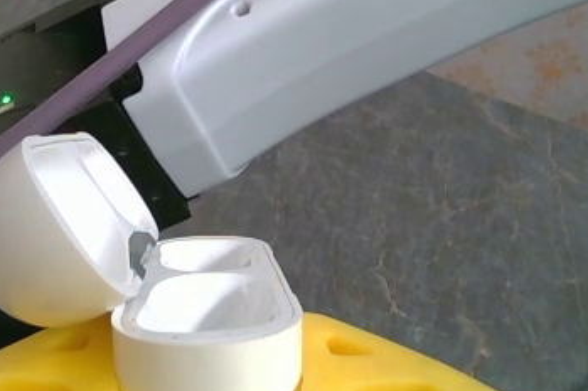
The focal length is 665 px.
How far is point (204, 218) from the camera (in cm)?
54.1
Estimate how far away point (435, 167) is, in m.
0.617
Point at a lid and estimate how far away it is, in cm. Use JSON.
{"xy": [53, 229], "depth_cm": 6.5}
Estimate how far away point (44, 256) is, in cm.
6.5
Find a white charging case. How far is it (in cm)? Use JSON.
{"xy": [208, 356], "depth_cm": 6.3}
